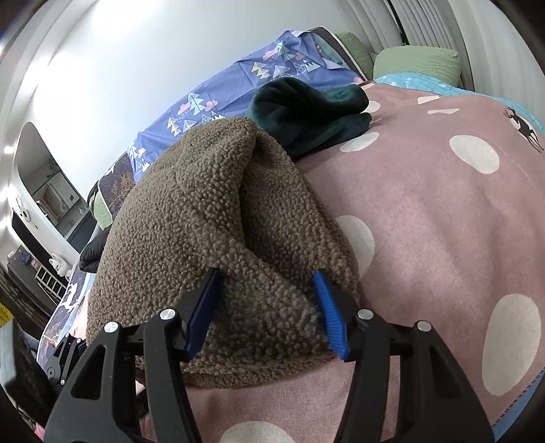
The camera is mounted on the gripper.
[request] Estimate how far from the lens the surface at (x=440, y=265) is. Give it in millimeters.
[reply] About 113 millimeters.
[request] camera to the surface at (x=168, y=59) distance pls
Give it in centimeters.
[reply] Roughly 93.9 centimeters from the viewpoint.
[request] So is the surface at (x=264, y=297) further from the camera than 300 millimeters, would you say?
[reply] No.
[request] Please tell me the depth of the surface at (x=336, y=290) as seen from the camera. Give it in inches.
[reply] Maybe 3.8 inches.
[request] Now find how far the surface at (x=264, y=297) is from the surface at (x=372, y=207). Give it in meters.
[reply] My estimate is 0.143 meters.
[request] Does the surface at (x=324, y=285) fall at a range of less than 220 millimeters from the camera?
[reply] Yes.
